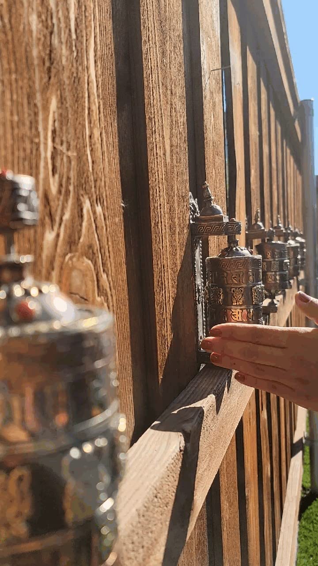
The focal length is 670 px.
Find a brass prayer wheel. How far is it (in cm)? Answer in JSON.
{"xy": [234, 286], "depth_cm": 73.9}
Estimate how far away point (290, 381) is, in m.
0.799
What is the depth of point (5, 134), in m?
0.463
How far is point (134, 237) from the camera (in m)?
0.621
